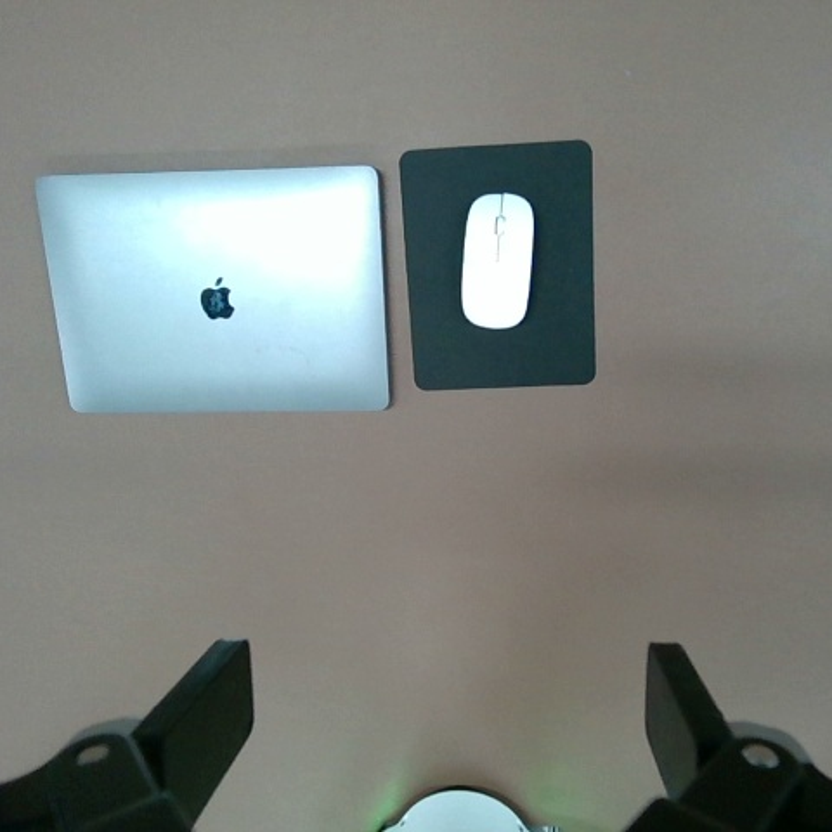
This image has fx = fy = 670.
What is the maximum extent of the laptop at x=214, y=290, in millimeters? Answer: 305
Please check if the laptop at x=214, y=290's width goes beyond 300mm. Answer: No.
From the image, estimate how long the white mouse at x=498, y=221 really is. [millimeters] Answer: 113
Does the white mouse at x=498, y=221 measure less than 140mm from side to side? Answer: Yes.
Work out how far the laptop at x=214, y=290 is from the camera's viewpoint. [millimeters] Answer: 598
